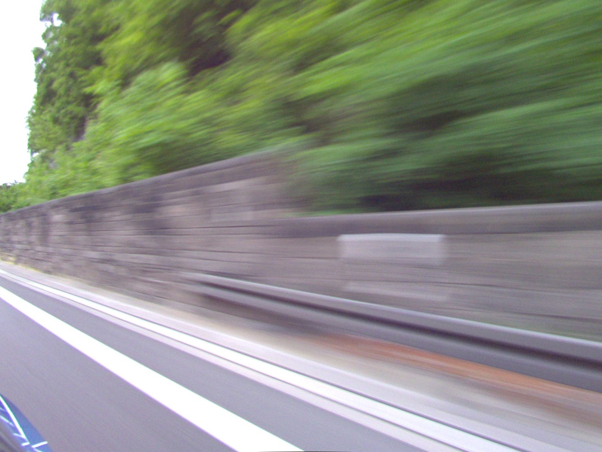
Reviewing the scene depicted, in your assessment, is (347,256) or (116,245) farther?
(116,245)

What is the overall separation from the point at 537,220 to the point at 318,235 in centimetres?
242

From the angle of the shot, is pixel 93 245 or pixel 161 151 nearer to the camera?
pixel 93 245

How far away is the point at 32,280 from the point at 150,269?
24.0 feet

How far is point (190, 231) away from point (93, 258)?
4983 mm

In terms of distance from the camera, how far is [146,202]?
7.93 meters

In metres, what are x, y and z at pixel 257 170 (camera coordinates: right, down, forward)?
(-0.62, -0.78, 5.44)

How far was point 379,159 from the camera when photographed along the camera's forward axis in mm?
6575

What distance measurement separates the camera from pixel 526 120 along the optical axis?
15.6 ft

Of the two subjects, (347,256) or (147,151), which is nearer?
(347,256)

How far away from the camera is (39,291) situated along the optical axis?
32.4ft

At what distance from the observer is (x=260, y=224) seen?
5317 mm

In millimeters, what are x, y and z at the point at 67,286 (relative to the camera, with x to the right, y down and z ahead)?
(-6298, 1598, 10267)

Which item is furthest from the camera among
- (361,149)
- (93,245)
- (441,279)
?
(93,245)

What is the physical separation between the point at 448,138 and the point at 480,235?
9.84ft

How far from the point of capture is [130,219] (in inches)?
332

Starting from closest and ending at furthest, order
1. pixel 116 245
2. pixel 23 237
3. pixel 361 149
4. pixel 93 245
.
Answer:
pixel 361 149 → pixel 116 245 → pixel 93 245 → pixel 23 237

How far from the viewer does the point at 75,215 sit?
11.2 m

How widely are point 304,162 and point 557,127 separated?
12.1 ft

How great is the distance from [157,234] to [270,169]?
3463 mm

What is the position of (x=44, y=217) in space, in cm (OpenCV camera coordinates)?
(-938, -30, 1389)

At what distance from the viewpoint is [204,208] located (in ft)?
20.8

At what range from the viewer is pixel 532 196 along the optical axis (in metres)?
6.68
